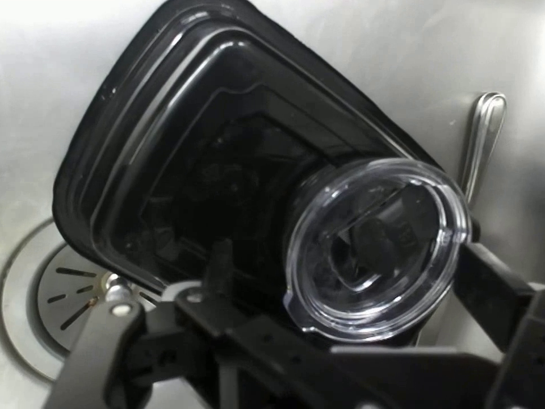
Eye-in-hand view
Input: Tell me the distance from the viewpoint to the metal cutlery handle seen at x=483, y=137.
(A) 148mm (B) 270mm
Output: B
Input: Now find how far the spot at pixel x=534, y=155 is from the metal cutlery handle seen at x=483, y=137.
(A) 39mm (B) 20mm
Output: A
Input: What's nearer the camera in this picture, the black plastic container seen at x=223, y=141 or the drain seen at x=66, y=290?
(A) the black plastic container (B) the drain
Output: A
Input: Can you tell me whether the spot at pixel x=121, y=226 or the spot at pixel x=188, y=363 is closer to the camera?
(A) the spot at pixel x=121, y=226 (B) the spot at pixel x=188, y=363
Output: B
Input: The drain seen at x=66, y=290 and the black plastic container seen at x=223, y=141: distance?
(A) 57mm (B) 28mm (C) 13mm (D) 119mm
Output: D
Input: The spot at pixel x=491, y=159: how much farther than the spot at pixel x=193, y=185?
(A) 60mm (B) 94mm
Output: B
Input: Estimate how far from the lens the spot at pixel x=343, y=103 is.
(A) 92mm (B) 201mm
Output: B
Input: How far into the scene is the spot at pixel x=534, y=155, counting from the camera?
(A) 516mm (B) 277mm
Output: B
